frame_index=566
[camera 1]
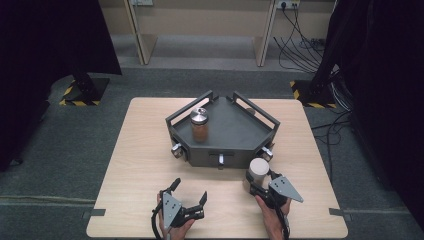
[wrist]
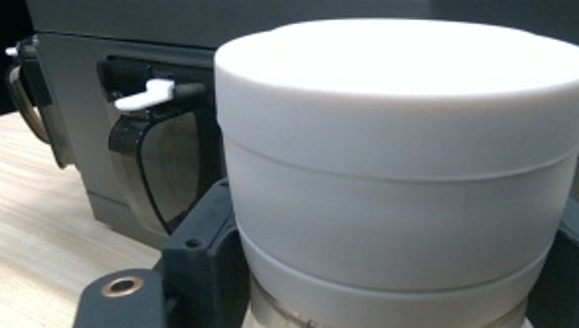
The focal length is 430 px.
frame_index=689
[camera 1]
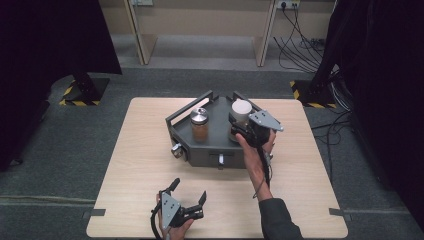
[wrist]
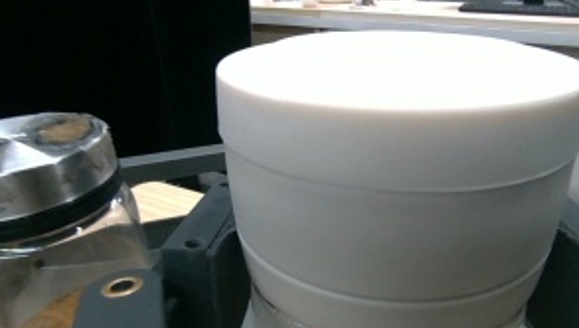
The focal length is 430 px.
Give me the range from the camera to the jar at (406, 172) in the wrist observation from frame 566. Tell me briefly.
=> Depth: 0.052 m.
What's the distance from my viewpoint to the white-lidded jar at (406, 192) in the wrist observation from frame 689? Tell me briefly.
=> 0.052 m or so.
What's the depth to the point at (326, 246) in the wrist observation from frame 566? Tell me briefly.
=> Looks like 0.060 m.
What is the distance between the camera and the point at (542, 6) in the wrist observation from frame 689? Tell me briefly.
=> I'd say 1.576 m.
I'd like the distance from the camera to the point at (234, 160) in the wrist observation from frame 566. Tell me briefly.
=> The camera is 0.067 m from the point at (234, 160) in the wrist observation from frame 566.
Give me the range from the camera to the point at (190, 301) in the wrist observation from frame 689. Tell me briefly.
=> I'd say 0.075 m.
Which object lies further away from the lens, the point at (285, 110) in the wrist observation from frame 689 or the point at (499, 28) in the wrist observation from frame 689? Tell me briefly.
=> I'd go with the point at (499, 28) in the wrist observation from frame 689.
